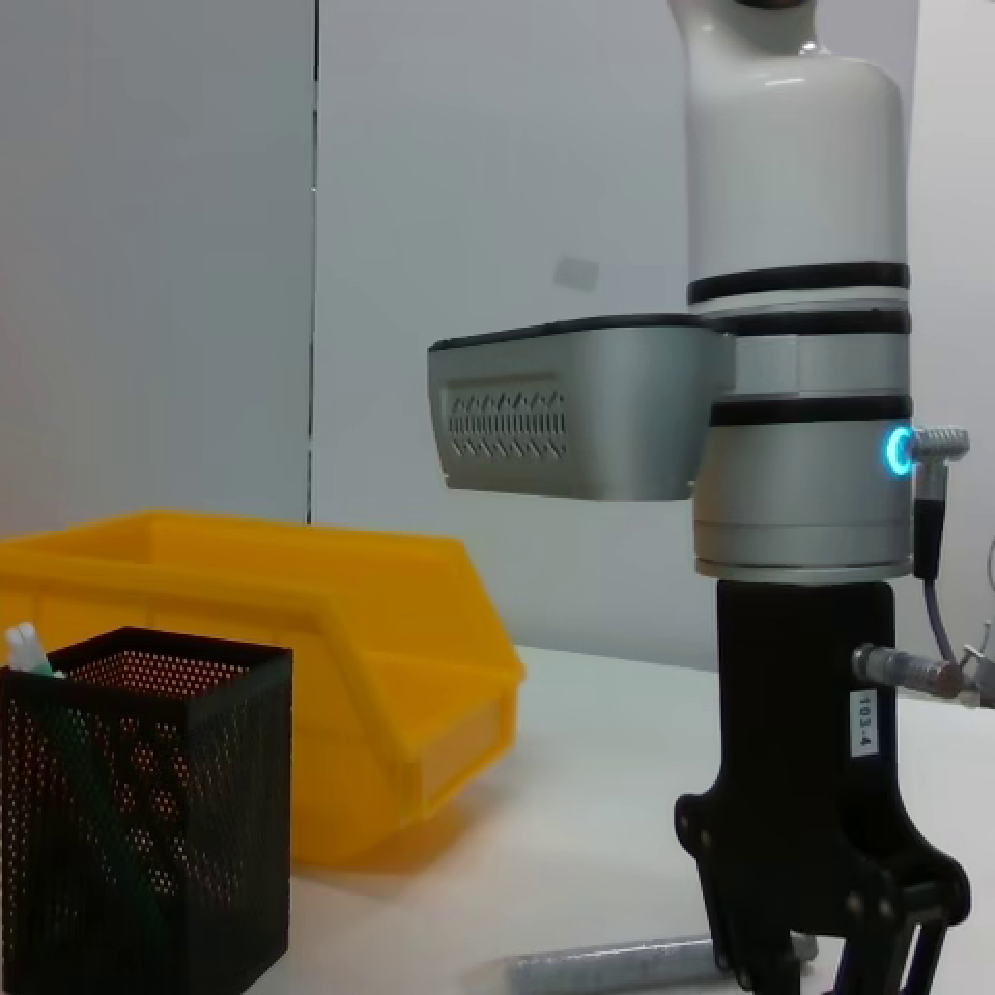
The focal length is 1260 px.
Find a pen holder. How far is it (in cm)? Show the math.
Position in the image: (146, 765)
Endpoints: (3, 811), (289, 811)
Apparent span = 289 − 3 = 286 px
Real span ≈ 9.5 cm
Distance from the camera = focal length × real span / apparent span = 1260 × 9.5 / 286 = 41.9 cm
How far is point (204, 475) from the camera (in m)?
0.826
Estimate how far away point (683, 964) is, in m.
0.430
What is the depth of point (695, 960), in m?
0.431
